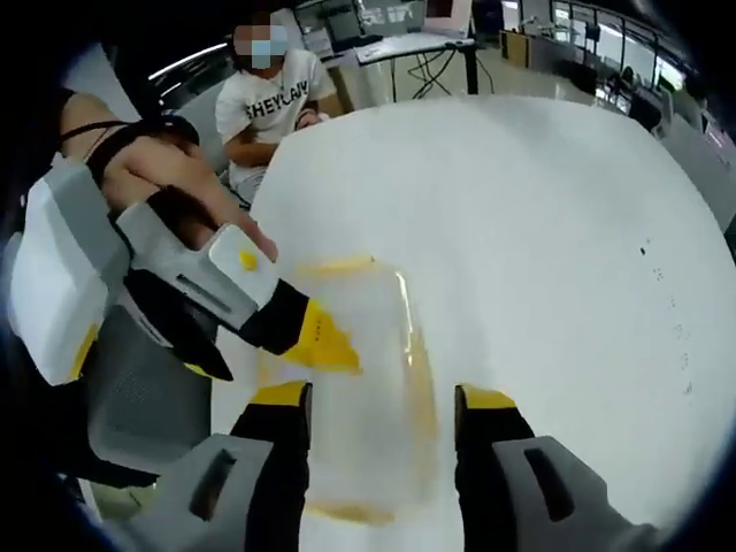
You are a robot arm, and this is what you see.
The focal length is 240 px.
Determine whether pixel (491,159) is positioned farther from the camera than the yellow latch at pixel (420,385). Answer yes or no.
yes

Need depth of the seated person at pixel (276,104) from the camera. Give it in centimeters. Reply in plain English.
Seen from the camera, the seated person at pixel (276,104) lies at a depth of 62.3 centimeters.

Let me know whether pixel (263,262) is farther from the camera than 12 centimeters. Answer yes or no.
no

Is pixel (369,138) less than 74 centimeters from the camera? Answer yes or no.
yes

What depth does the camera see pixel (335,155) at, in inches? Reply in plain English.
The distance between the lens and pixel (335,155) is 15.5 inches.

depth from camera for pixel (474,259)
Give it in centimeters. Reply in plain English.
The camera is separated from pixel (474,259) by 23.5 centimeters.

